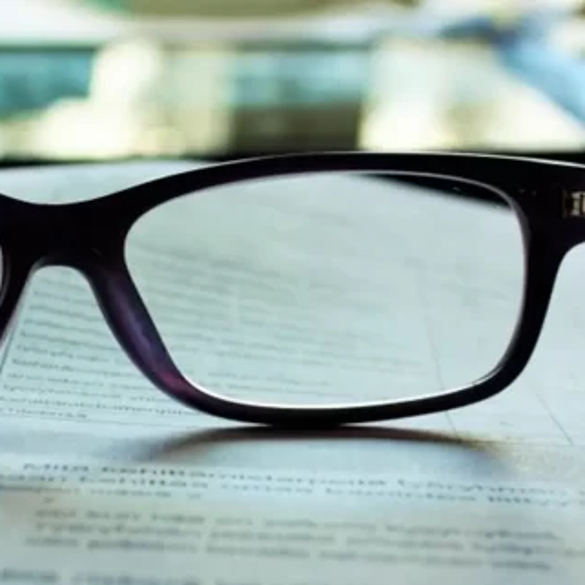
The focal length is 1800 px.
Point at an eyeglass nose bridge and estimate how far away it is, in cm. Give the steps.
Position in the image: (64, 236)
Endpoints: (10, 236), (121, 236)
Apparent size = 121 - 10 = 111 px
Real size ≈ 1.6 cm
Depth = focal length * real size / apparent size = 1800 * 1.6 / 111 = 25.9 cm
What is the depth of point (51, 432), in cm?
24.6
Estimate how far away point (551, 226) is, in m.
0.262
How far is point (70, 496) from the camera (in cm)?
22.8
